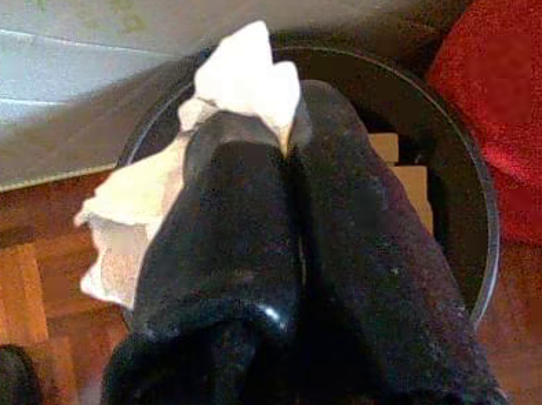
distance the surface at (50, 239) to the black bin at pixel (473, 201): 50 centimeters
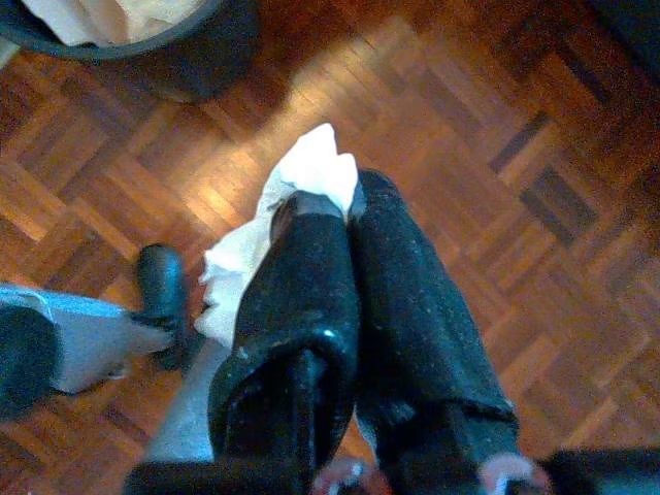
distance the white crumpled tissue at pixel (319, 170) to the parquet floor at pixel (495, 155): 70 centimeters
